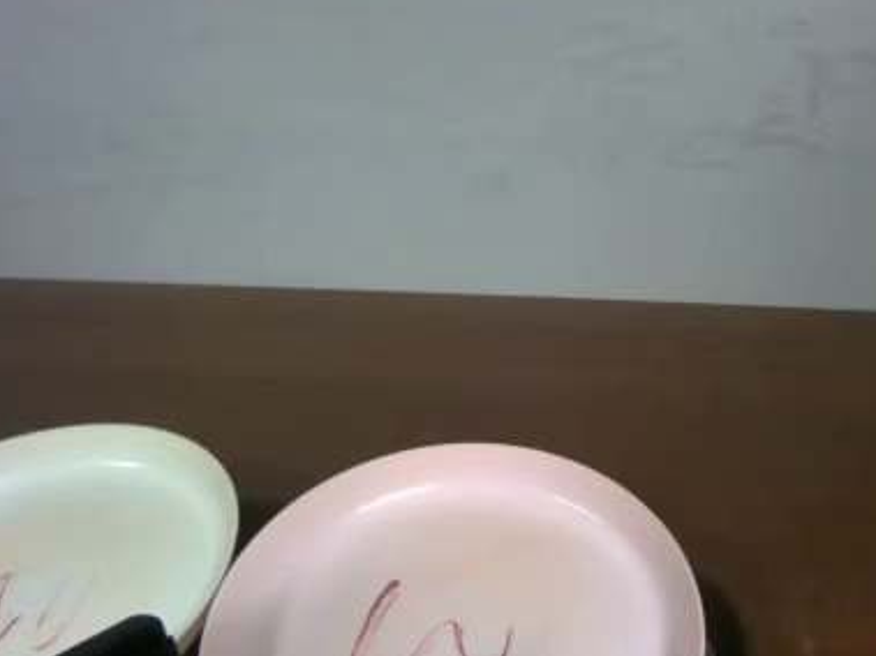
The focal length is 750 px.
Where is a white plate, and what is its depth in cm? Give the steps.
Pixel: (456, 631)
Edge pixels: (209, 622), (701, 622)
Span in pixels = 701 - 209 = 492 px
True span ≈ 18.1 cm
Depth = focal length * true span / span in pixels = 750 * 18.1 / 492 = 27.6 cm
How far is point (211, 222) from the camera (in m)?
0.579
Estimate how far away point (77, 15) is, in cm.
51.6
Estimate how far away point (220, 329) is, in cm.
56.0
